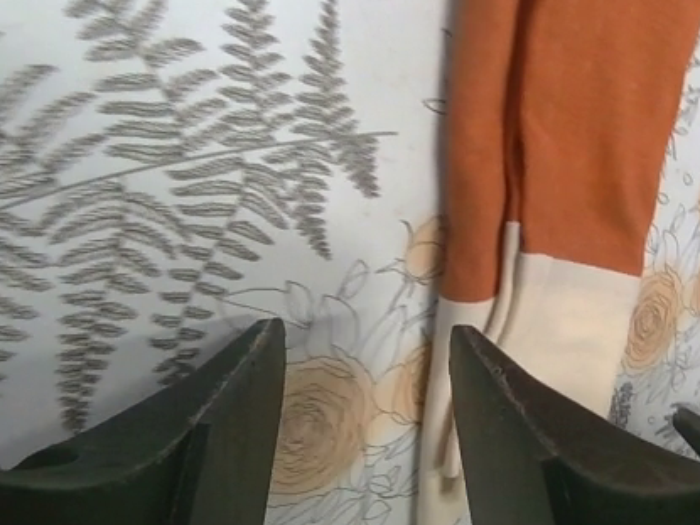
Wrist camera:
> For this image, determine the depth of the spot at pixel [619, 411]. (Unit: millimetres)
249 millimetres
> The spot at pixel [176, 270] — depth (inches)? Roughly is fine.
6 inches
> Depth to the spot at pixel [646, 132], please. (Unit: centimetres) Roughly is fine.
19 centimetres
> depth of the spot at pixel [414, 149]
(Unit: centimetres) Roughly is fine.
17 centimetres
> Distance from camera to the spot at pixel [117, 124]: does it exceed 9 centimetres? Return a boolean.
true
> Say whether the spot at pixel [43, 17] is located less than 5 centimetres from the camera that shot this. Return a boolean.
false
